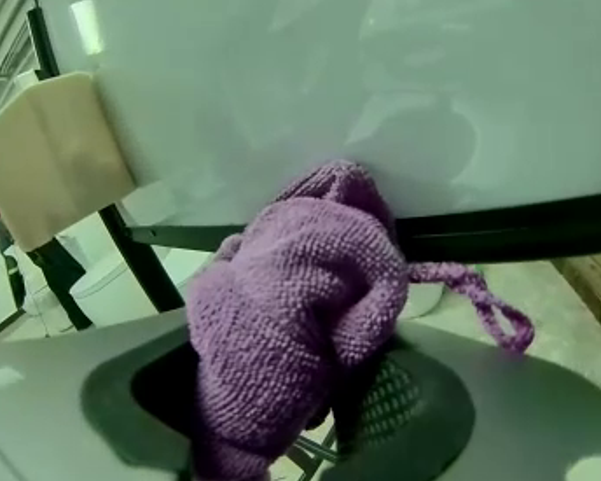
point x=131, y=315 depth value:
142.3 cm
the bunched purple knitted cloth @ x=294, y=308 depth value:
7.2 cm
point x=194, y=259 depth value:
127.7 cm
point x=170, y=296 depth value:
35.0 cm
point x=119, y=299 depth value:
139.1 cm
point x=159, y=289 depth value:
34.1 cm
